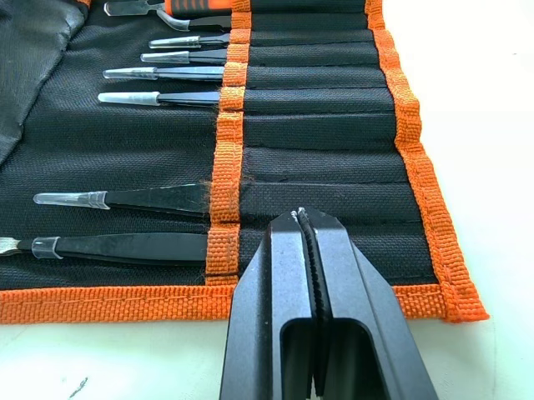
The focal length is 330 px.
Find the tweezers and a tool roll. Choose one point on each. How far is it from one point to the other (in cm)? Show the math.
Tweezers: pixel (186, 199), depth ≈ 11.1 cm
Tool roll: pixel (314, 124), depth ≈ 12.5 cm
Difference across the image ≈ 5.4 cm
Depth difference = 12.5 − 11.1 = 1.4 cm
Total distance = √(difference across the image² + depth difference²) = √(5.4² + 1.4²) = 5.6 cm
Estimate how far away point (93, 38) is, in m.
0.17
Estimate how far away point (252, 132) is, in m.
0.13
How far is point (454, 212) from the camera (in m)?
0.11
